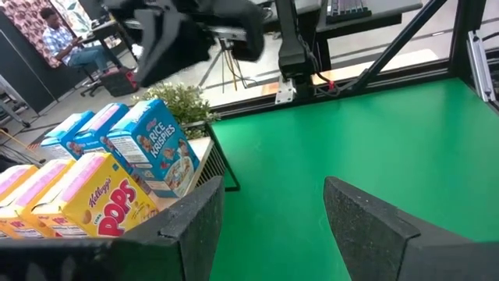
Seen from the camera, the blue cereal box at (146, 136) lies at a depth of 0.297 m.
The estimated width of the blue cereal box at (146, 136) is 0.079 m.
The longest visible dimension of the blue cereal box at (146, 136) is 0.124 m.
